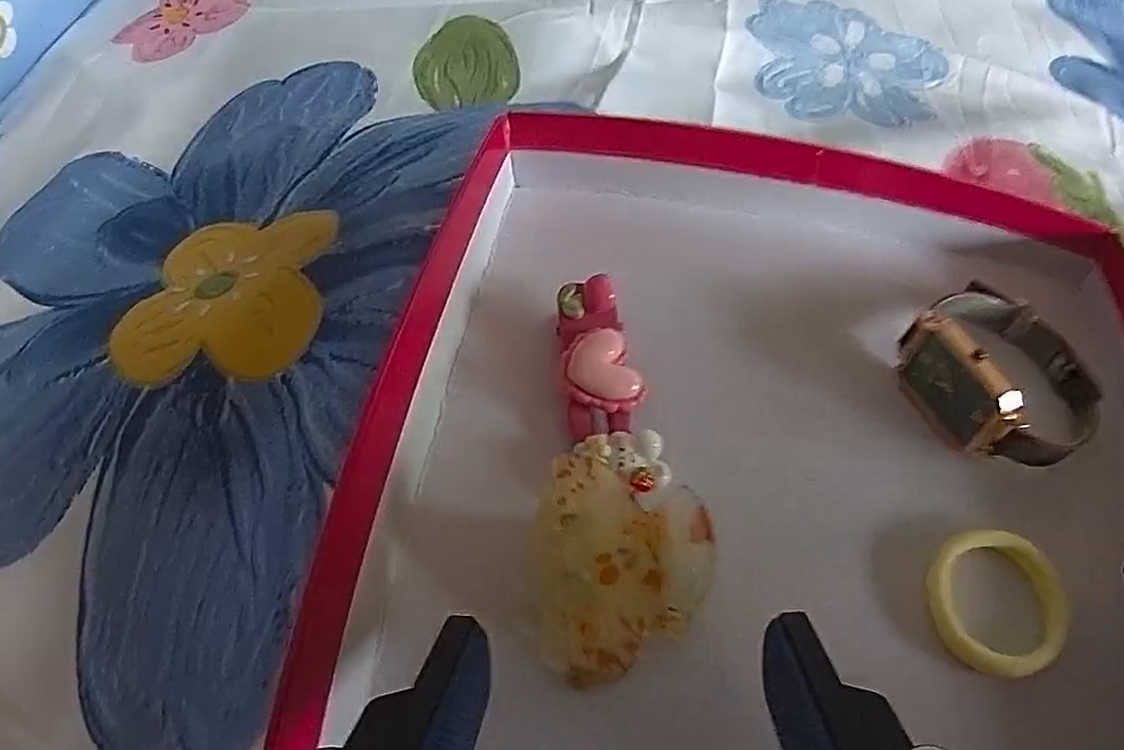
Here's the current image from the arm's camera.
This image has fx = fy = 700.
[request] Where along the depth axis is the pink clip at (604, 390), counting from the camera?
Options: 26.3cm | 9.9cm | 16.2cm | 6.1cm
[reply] 16.2cm
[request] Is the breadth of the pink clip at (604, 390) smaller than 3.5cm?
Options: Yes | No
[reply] Yes
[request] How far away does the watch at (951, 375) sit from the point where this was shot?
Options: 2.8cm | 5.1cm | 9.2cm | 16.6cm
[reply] 16.6cm
